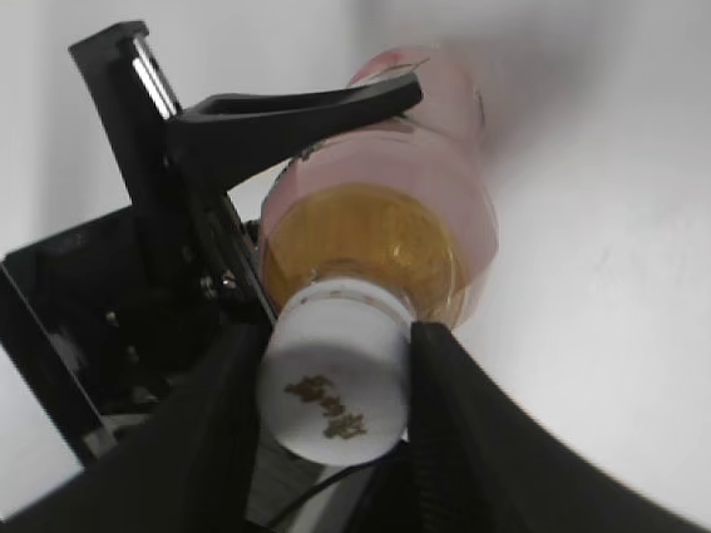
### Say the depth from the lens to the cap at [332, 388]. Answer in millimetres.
About 118 mm

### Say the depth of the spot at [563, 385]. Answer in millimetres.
About 318 mm

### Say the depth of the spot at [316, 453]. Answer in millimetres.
About 125 mm

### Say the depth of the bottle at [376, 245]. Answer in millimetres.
About 148 mm

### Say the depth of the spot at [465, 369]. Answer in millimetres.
About 98 mm

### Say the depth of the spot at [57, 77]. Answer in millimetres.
About 446 mm

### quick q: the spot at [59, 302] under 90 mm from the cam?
No

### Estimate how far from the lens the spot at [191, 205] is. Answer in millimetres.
About 205 mm

